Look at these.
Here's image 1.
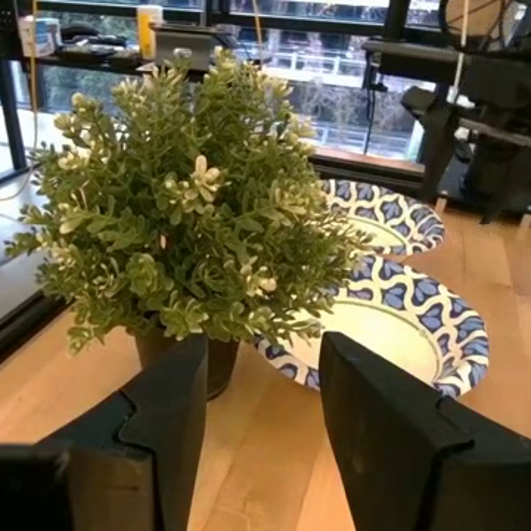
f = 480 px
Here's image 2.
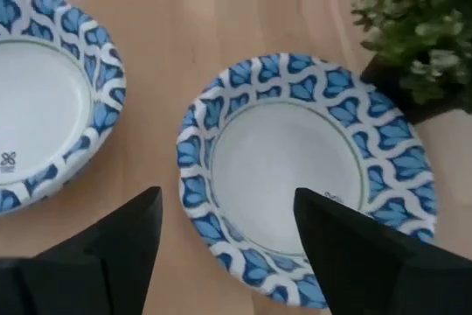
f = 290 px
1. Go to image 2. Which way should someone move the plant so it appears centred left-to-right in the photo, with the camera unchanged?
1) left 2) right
1
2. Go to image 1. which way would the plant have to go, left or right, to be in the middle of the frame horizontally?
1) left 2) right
2
